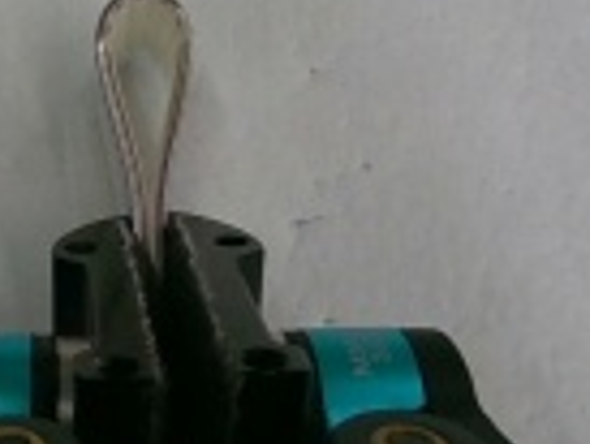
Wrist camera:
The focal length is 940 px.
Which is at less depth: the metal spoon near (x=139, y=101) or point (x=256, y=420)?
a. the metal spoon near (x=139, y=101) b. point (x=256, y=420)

b. point (x=256, y=420)

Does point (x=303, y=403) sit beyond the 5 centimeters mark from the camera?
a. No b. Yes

b. Yes

